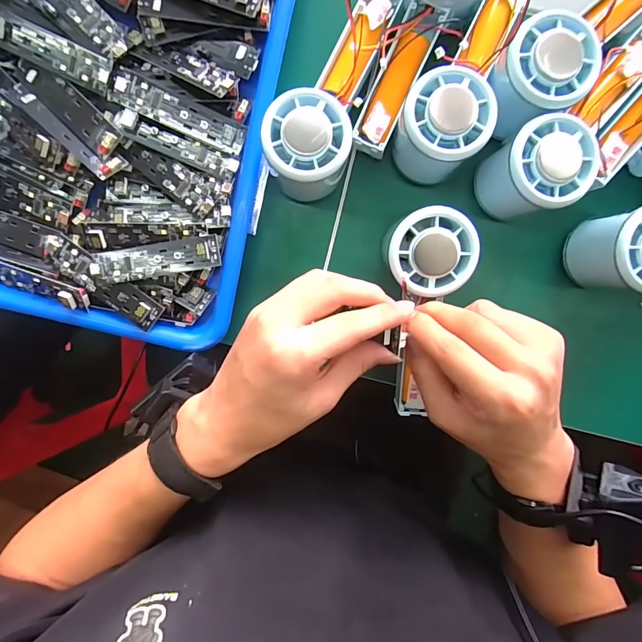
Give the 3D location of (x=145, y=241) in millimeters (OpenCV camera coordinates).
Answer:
(-131, -59, 289)

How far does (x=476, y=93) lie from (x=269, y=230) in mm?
170

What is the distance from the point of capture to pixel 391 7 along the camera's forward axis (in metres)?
0.263

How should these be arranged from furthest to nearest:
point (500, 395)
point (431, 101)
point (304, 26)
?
point (304, 26) → point (431, 101) → point (500, 395)

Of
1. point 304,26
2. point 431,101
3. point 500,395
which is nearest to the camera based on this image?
point 500,395

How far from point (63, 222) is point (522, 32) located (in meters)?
0.343

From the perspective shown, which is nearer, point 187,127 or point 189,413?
point 189,413

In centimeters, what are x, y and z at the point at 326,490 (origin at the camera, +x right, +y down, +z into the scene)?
(0.5, 14.3, 32.9)

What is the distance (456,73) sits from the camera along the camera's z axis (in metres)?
0.243

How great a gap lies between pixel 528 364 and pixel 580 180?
128 mm

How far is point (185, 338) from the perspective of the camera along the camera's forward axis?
301mm

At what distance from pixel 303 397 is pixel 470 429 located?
4.09 inches

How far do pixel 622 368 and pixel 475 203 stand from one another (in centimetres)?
31.5

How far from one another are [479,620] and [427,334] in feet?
0.567

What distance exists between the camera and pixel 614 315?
1.531 feet

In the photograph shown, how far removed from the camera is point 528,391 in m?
0.210

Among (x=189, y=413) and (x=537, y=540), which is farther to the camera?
(x=537, y=540)

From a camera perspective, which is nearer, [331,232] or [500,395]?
[500,395]

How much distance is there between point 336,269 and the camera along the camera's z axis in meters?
0.316

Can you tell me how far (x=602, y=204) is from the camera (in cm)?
30.8

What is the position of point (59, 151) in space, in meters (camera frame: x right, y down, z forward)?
(-0.193, -0.125, 0.286)

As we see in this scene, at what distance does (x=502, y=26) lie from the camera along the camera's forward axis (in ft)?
0.866

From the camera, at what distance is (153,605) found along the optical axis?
199 mm
